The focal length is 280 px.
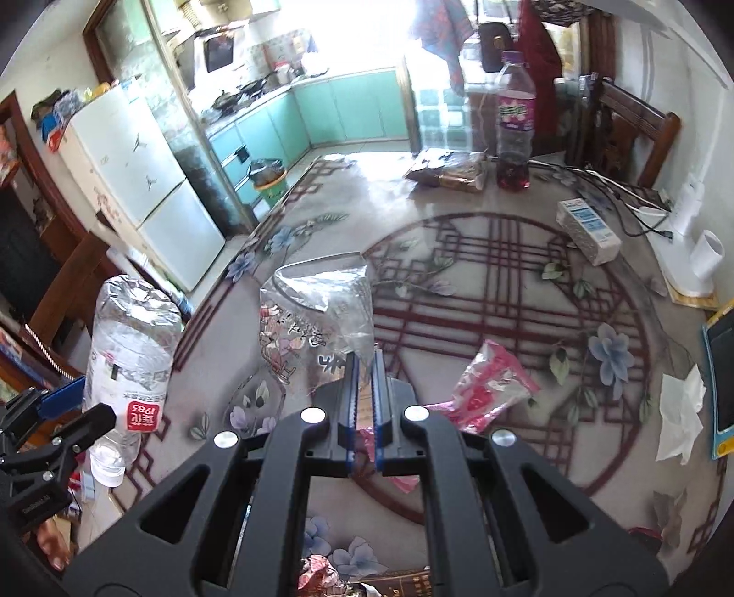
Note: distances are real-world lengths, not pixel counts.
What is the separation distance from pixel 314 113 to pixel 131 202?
6.465ft

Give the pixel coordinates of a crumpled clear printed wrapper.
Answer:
[317,316]

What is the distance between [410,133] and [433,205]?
74.9 centimetres

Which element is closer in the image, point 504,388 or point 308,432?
point 308,432

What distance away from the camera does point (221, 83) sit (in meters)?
1.922

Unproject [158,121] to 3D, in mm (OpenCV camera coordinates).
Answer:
(-1402, -1129, 1270)

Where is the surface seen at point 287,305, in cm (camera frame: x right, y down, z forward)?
(-3.7, 0.8, 13.1)

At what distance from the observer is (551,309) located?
11.30 inches

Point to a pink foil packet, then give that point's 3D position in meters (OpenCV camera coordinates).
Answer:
(491,385), at (0.116, 0.090, 0.232)

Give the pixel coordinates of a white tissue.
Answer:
(679, 413)

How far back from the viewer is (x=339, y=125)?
246.8 cm

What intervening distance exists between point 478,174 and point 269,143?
2.308 m

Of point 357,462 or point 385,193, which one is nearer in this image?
point 357,462

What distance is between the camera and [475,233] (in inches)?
15.46

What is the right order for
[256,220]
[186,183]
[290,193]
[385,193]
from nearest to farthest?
[385,193], [290,193], [186,183], [256,220]

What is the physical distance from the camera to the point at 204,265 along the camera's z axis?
176.0 cm

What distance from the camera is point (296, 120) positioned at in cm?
241.8

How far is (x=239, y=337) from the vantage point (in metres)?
0.365

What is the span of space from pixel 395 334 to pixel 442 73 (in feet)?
3.224

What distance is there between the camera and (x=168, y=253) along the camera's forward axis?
145.9 cm
